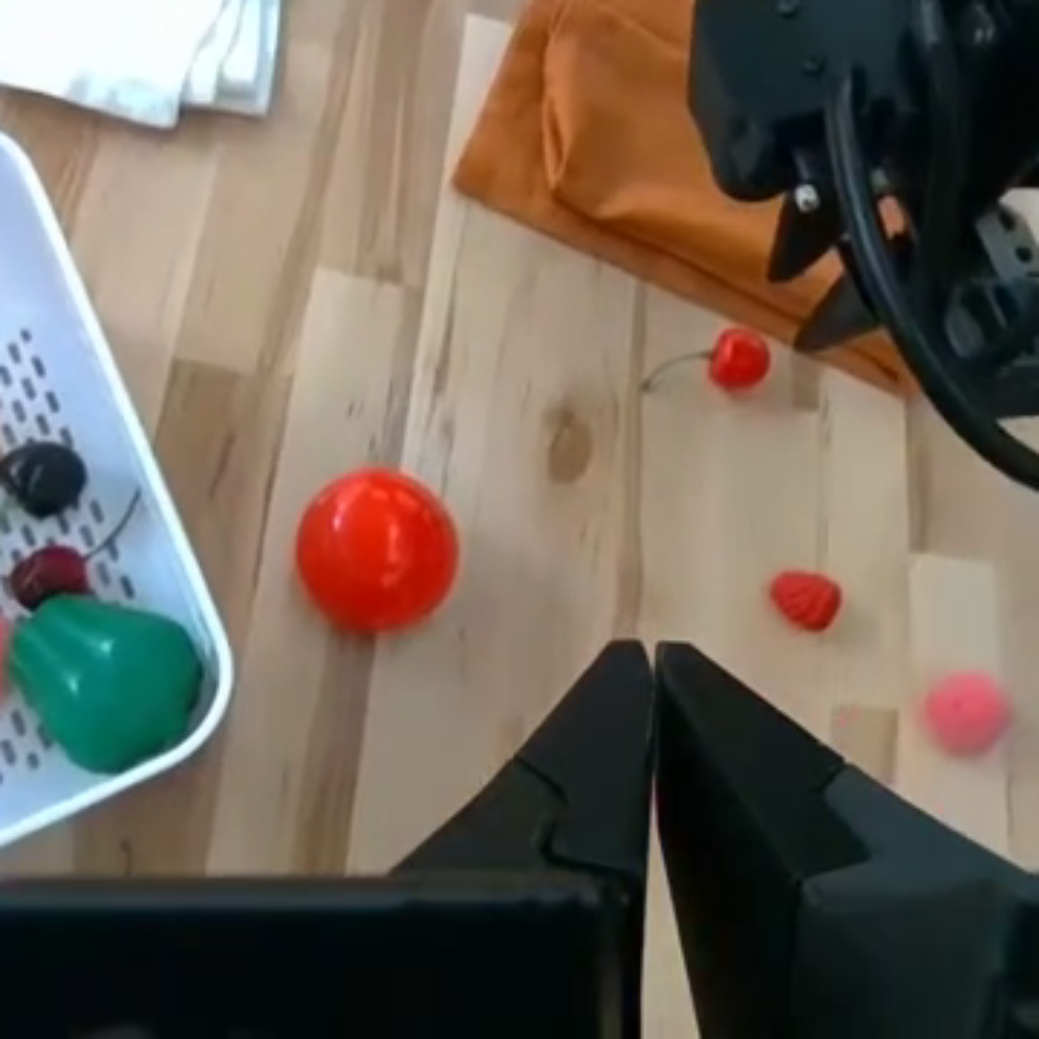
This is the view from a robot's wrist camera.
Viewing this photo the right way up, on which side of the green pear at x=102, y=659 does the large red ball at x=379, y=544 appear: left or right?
right
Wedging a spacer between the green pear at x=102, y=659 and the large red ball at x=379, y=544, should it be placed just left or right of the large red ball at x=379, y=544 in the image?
left
